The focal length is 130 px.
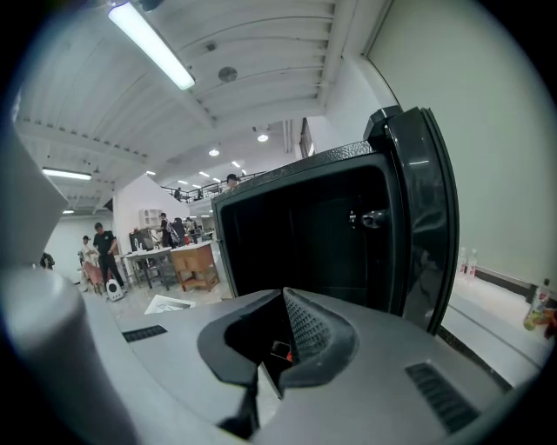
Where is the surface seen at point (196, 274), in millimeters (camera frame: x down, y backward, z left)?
(965, -2129, 1587)

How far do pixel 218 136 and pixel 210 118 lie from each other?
37.7cm

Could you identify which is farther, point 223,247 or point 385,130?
point 223,247

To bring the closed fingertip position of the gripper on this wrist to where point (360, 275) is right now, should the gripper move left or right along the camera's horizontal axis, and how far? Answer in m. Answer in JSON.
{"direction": "right", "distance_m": 0.301}

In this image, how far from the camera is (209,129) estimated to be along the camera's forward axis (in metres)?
2.053

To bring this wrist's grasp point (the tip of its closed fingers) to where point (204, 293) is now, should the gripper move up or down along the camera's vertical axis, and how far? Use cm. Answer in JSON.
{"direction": "down", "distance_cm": 112.1}

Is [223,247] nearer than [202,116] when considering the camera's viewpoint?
Yes

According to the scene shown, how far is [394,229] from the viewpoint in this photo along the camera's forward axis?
0.431ft

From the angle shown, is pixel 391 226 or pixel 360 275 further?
pixel 360 275

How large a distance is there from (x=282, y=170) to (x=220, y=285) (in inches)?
97.46

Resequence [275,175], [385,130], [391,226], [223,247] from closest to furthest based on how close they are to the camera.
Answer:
[385,130]
[391,226]
[275,175]
[223,247]

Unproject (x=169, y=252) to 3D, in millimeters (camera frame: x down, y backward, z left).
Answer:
(620, -2225, 2322)

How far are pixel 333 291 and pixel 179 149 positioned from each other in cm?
348.5

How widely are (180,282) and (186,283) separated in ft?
0.424

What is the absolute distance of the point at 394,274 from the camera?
13.3cm

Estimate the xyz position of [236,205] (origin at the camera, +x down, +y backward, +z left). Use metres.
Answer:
(-0.041, -0.305, 0.107)

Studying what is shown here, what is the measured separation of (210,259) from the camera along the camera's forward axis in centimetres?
222.3

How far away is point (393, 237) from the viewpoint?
0.134 m

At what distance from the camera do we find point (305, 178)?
19.3 cm

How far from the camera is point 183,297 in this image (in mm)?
1738

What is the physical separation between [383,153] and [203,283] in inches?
102.39

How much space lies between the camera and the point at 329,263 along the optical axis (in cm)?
48.9

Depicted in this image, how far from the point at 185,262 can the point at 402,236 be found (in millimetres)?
2613

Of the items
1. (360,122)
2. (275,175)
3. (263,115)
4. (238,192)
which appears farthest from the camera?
(263,115)

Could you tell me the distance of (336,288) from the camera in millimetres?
480

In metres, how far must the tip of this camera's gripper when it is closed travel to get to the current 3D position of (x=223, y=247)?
0.256

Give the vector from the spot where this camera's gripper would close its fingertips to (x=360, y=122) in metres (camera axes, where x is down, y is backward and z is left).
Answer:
(-1.199, -1.042, -0.909)
